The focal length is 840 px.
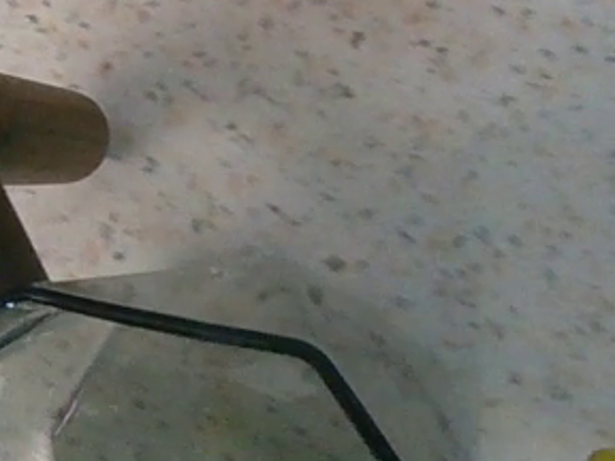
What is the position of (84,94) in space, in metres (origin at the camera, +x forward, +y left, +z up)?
(0.172, 0.047, 0.029)

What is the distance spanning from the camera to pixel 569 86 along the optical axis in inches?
6.93

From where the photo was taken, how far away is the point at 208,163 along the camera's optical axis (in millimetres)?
183

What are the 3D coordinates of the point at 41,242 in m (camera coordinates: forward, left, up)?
(0.186, 0.061, -0.003)

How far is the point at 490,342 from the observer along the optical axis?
6.88 inches

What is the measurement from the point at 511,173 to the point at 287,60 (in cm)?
5.2

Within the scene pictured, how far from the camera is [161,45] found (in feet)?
0.610

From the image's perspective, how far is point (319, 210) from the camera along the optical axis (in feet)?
0.590

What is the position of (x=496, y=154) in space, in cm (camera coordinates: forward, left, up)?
(17.7, -3.8, 1.6)

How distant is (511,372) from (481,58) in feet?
0.210

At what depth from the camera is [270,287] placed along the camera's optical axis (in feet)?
0.591

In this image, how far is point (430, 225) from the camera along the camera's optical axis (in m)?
0.177

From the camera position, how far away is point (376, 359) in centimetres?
17.7

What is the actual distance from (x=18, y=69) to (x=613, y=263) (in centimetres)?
13.6

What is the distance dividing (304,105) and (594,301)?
7.0cm

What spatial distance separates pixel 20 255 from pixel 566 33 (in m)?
0.120

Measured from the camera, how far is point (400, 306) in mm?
177

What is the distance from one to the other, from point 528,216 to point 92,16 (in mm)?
105
